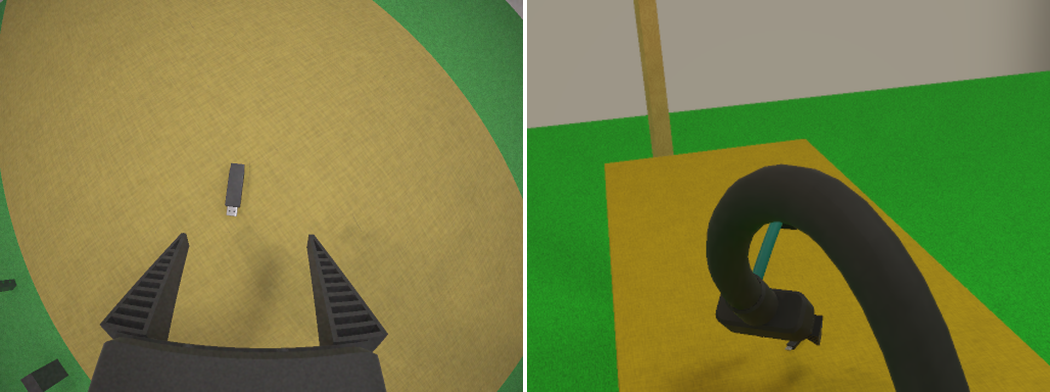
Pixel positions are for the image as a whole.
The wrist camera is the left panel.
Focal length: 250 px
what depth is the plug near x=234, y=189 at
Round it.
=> 0.19 m
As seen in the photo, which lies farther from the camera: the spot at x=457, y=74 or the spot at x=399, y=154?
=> the spot at x=457, y=74
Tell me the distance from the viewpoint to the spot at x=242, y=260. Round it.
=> 0.19 m
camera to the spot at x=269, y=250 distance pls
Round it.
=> 0.19 m
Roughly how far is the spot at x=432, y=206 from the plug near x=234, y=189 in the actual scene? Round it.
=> 0.18 m
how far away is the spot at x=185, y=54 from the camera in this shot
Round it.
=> 0.22 m
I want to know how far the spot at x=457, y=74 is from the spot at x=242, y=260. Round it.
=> 1.74 m
